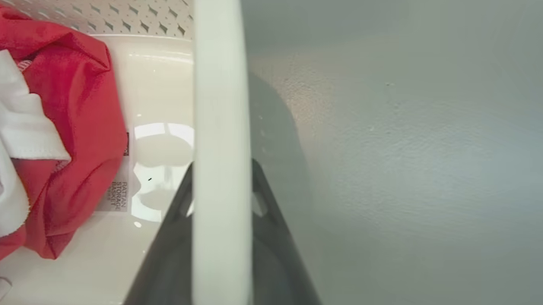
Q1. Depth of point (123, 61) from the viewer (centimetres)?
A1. 22.5

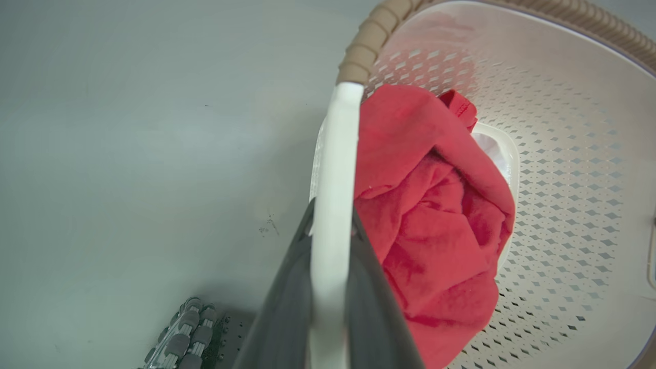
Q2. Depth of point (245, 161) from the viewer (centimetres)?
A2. 37.4

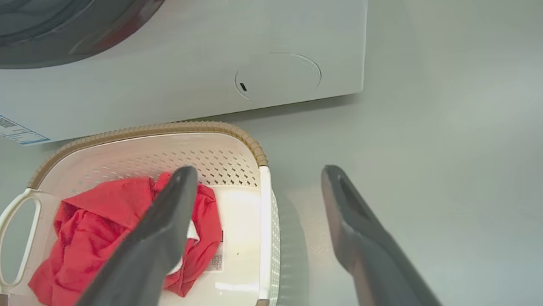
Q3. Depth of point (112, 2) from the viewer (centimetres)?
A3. 26.7

